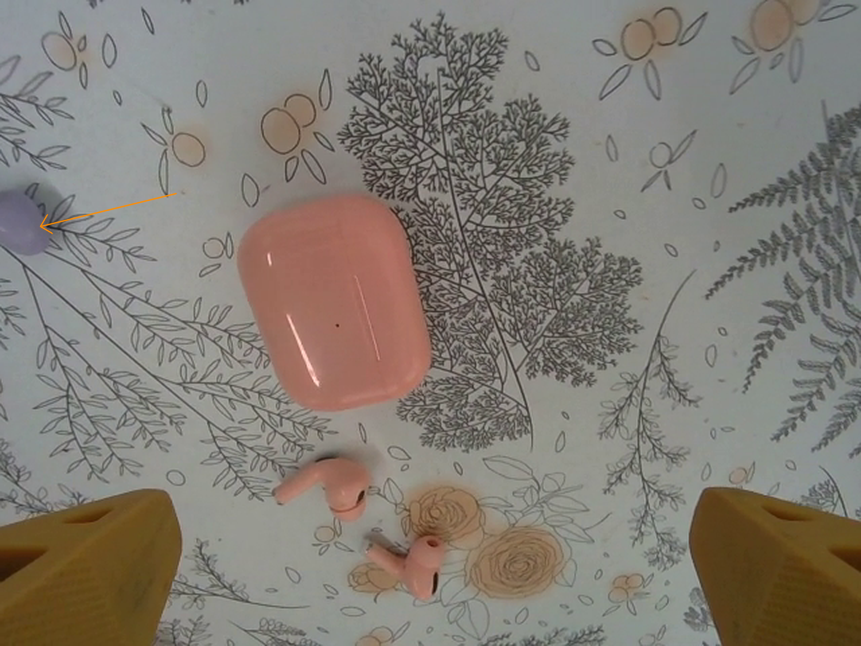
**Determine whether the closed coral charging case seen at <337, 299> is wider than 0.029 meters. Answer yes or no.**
yes

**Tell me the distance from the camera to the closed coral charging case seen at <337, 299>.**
~0.137 meters

